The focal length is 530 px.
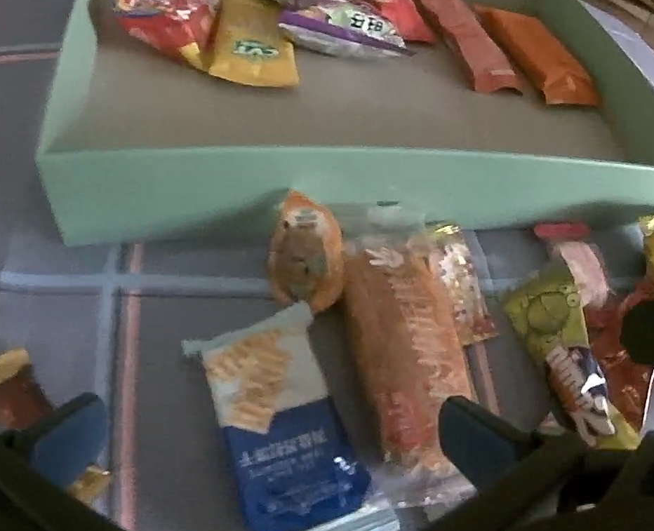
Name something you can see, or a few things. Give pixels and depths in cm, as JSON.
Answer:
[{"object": "orange sausage pack", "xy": [405, 355], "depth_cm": 18.9}, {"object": "purple grape candy bag", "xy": [335, 19], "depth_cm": 28.8}, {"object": "mint green box", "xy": [363, 180], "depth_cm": 21.6}, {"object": "small red packet", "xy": [387, 5], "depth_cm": 34.3}]

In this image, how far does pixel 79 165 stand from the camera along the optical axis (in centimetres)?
17.4

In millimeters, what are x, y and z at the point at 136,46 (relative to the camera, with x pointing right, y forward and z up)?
(-117, 291, 139)

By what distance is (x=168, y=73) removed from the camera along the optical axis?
0.283 meters

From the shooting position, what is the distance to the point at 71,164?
0.172 m

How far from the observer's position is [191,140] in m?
0.258

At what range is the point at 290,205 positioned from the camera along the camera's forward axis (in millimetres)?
217

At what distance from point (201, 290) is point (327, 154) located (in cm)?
7.8

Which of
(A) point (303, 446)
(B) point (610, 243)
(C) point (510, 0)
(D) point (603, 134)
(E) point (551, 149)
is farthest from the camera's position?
(C) point (510, 0)

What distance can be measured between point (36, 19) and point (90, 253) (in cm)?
21.6

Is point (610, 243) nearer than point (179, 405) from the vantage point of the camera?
No

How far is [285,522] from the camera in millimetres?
160

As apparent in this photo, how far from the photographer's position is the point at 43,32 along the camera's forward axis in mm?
293

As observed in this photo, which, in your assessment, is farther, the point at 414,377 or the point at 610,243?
the point at 610,243

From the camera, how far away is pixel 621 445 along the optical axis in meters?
0.194

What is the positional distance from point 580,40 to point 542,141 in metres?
0.138

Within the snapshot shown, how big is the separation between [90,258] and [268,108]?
131 millimetres

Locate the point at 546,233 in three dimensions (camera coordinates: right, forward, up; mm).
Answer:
(122, 272, 18)
